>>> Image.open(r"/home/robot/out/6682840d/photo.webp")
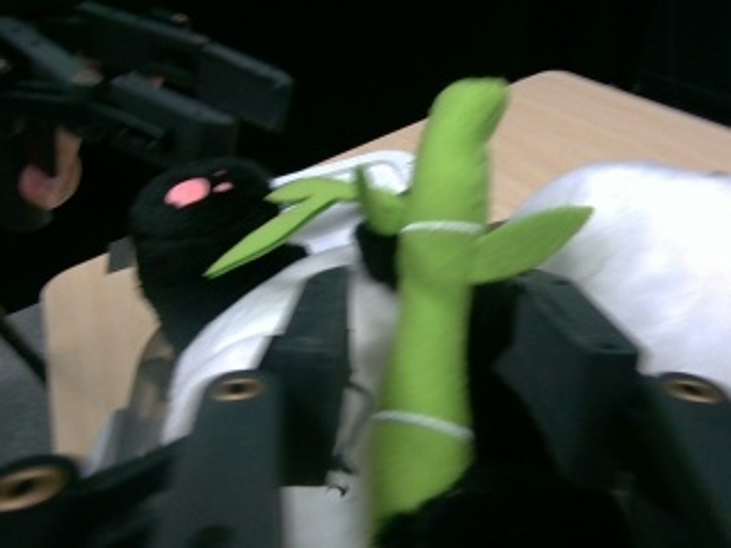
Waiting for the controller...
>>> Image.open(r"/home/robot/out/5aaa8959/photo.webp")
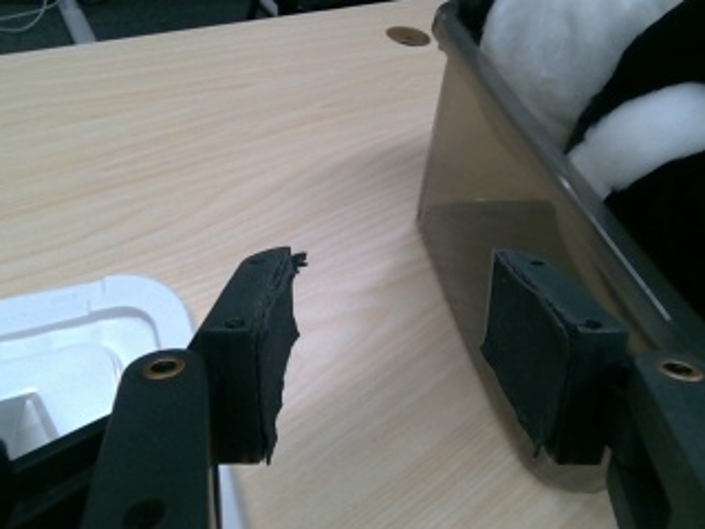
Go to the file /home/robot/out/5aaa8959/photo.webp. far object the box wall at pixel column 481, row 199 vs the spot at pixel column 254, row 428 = the box wall at pixel column 481, row 199
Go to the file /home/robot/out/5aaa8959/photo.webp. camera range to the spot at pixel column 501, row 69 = 0.201 metres
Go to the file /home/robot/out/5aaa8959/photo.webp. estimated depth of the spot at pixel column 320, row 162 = 0.353 metres
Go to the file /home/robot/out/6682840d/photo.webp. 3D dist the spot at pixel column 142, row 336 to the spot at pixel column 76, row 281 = 0.111 metres
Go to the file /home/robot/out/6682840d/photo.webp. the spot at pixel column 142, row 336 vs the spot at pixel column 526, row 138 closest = the spot at pixel column 142, row 336
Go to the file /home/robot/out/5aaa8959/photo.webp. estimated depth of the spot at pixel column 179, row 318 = 0.236 metres
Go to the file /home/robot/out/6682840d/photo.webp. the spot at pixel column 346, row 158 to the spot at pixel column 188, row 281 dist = 0.389 metres
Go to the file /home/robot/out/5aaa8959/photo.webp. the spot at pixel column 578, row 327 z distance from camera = 0.073 metres
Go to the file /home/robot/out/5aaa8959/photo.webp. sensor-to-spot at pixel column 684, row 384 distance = 0.063 metres
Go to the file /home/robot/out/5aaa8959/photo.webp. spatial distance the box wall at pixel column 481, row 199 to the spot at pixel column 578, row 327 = 0.161 metres
